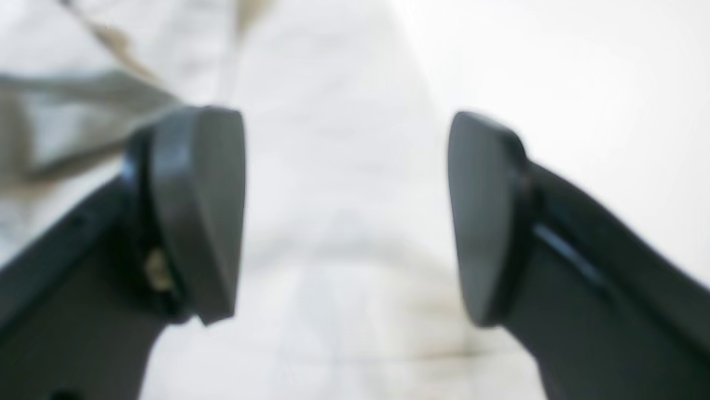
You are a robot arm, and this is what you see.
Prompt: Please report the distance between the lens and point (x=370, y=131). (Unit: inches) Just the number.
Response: 7.4

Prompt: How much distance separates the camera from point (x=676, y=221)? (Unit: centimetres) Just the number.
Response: 17.9

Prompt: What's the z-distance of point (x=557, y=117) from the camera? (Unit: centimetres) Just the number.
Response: 18.5

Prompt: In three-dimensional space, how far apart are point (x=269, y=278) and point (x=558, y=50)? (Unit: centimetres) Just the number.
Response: 13.4

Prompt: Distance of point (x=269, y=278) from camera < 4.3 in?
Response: no

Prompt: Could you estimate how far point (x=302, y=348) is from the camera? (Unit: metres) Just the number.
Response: 0.179

